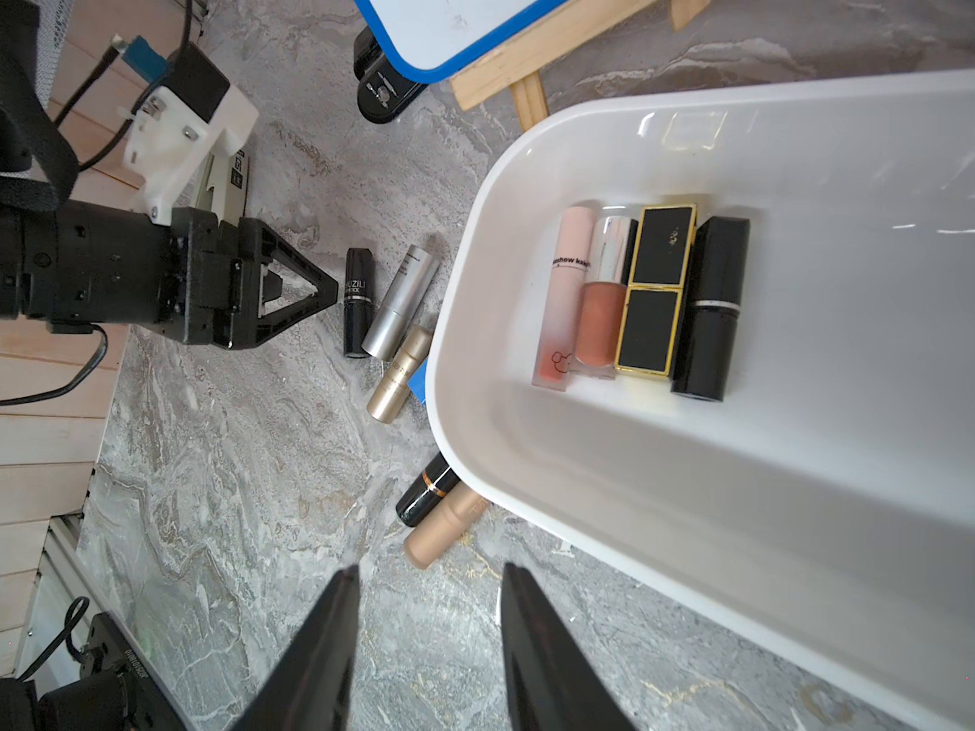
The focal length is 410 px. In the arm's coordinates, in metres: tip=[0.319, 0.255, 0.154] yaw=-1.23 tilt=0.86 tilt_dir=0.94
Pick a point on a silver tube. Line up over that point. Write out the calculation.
Silver tube: at (401, 301)
Where the gripper would land: (456, 596)
Offset right in the picture ~ -0.110 m
Offset up in the picture ~ 0.123 m
Picture right, in the arm's axes = (cos(yaw), sin(yaw)) = (cos(-1.23), sin(-1.23)) = (0.334, -0.942)
Picture up, in the arm's axes = (-sin(yaw), cos(yaw)) = (0.942, 0.334)
Move = offset right * picture right + offset up * picture up = -0.110 * (0.334, -0.942) + 0.123 * (0.942, 0.334) = (0.079, 0.145) m
Goal = tip + move = (0.319, 0.255) + (0.079, 0.145) = (0.398, 0.400) m
Length of the move = sqrt(0.079**2 + 0.145**2) = 0.165 m
Lined up before the move (within 0.02 m)? 0.165 >= 0.02, so no
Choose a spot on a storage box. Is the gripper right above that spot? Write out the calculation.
Storage box: at (461, 317)
Where the gripper would land: (456, 596)
Offset right in the picture ~ -0.043 m
Offset up in the picture ~ 0.092 m
Picture right, in the arm's axes = (cos(yaw), sin(yaw)) = (cos(-1.23), sin(-1.23)) = (0.334, -0.942)
Picture up, in the arm's axes = (-sin(yaw), cos(yaw)) = (0.942, 0.334)
Move = offset right * picture right + offset up * picture up = -0.043 * (0.334, -0.942) + 0.092 * (0.942, 0.334) = (0.072, 0.071) m
Goal = tip + move = (0.319, 0.255) + (0.072, 0.071) = (0.391, 0.326) m
Length of the move = sqrt(0.072**2 + 0.071**2) = 0.101 m
Lined up (within 0.02 m)? 0.101 >= 0.02, so no
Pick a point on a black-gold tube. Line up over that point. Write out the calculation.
Black-gold tube: at (430, 491)
Where the gripper would land: (456, 596)
Offset right in the picture ~ -0.089 m
Offset up in the picture ~ 0.009 m
Picture right, in the arm's axes = (cos(yaw), sin(yaw)) = (cos(-1.23), sin(-1.23)) = (0.334, -0.942)
Picture up, in the arm's axes = (-sin(yaw), cos(yaw)) = (0.942, 0.334)
Move = offset right * picture right + offset up * picture up = -0.089 * (0.334, -0.942) + 0.009 * (0.942, 0.334) = (-0.021, 0.087) m
Goal = tip + move = (0.319, 0.255) + (-0.021, 0.087) = (0.298, 0.342) m
Length of the move = sqrt((-0.021)**2 + 0.087**2) = 0.089 m
Lined up before the move (within 0.02 m)? 0.089 >= 0.02, so no
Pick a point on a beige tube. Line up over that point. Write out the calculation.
Beige tube: at (443, 526)
Where the gripper would land: (456, 596)
Offset right in the picture ~ -0.079 m
Offset up in the picture ~ -0.008 m (measured parallel to the ground, though from here the point appears above the landing spot)
Picture right, in the arm's axes = (cos(yaw), sin(yaw)) = (cos(-1.23), sin(-1.23)) = (0.334, -0.942)
Picture up, in the arm's axes = (-sin(yaw), cos(yaw)) = (0.942, 0.334)
Move = offset right * picture right + offset up * picture up = -0.079 * (0.334, -0.942) + (-0.008) * (0.942, 0.334) = (-0.034, 0.072) m
Goal = tip + move = (0.319, 0.255) + (-0.034, 0.072) = (0.285, 0.327) m
Length of the move = sqrt((-0.034)**2 + 0.072**2) = 0.080 m
Lined up before the move (within 0.02 m)? 0.080 >= 0.02, so no
